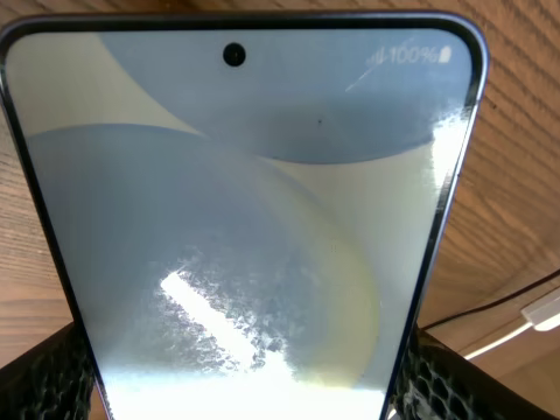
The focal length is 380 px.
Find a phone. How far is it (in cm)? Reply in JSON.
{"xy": [243, 140], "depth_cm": 6.2}
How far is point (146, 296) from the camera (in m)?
0.078
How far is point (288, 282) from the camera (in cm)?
7.6
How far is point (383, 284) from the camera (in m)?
0.076
